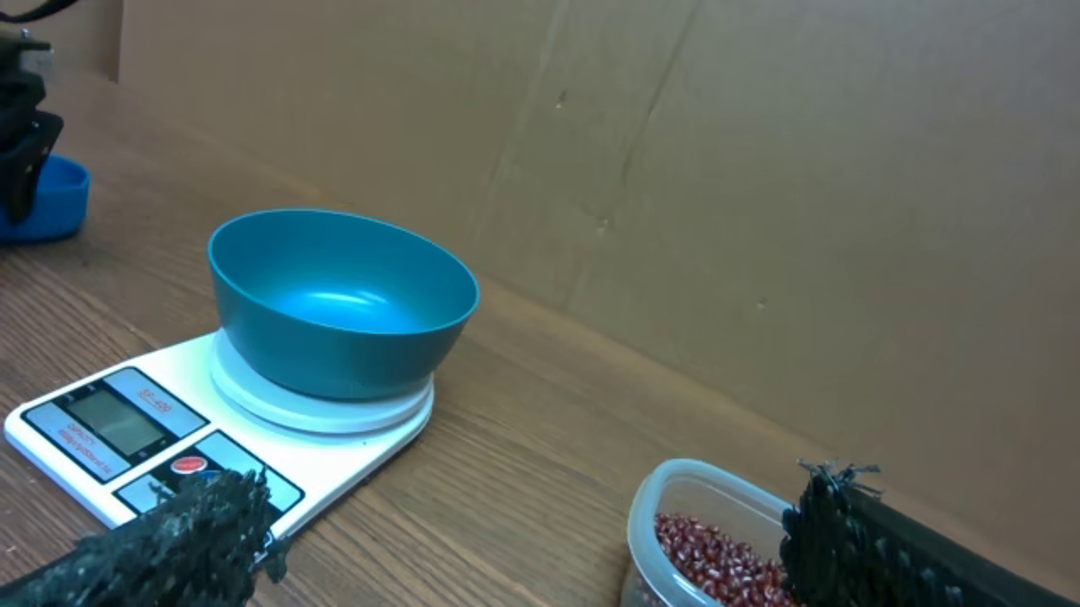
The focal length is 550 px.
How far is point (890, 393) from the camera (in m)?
0.550
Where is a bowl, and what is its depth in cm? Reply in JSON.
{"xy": [350, 297], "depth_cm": 42.1}
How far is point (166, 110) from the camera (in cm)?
83.3
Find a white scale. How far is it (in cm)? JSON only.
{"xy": [178, 413], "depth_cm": 30.0}
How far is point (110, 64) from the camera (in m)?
0.840
